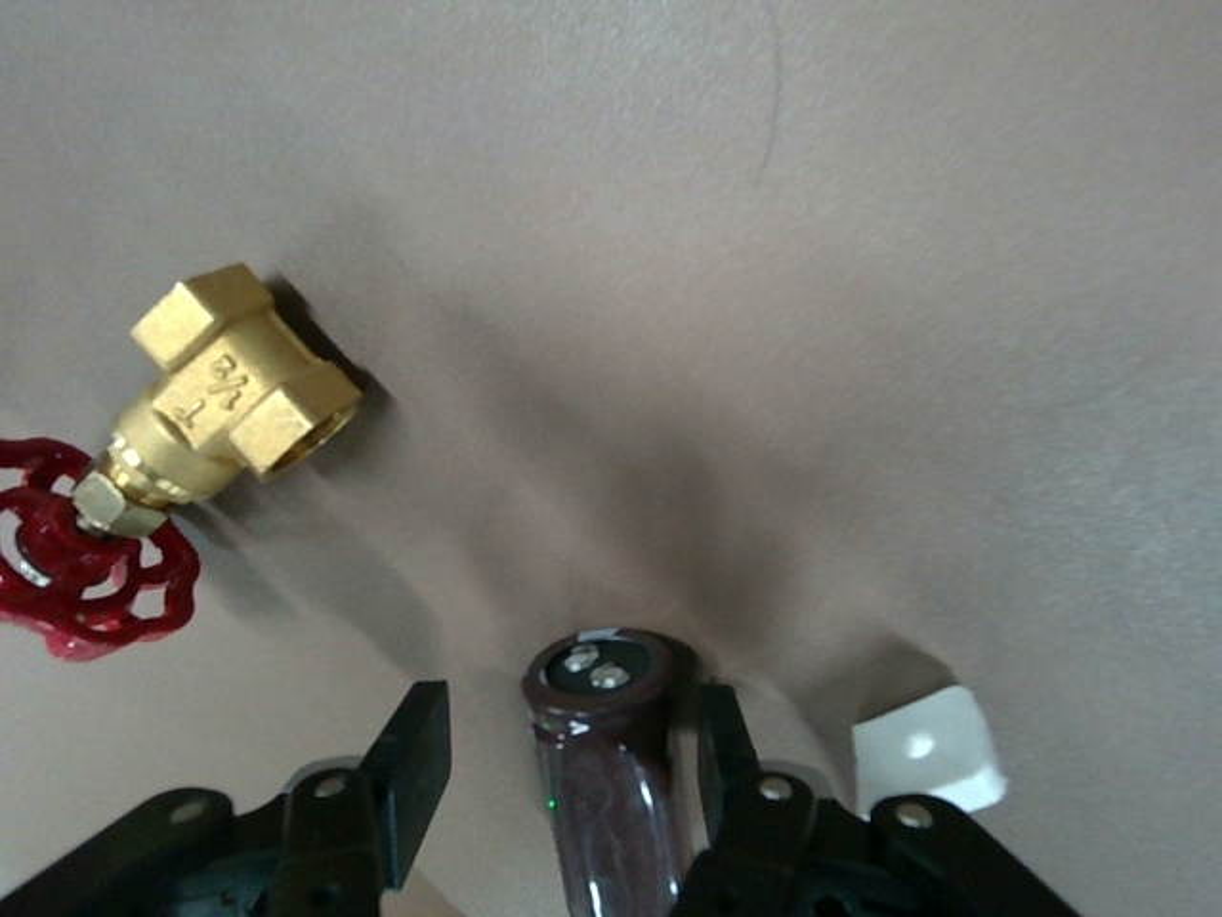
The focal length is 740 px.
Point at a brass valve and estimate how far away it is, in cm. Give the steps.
Pixel: (243, 396)
Edge pixels: (80, 518), (289, 328)
Size in the image = sqrt((289 - 80)^2 + (518 - 328)^2) = 282 px
Actual size: about 5.3 cm
Depth = focal length * actual size / size in the image = 740 * 5.3 / 282 = 13.9 cm
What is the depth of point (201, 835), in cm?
10.2
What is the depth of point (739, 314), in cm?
13.2
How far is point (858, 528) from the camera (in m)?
0.14
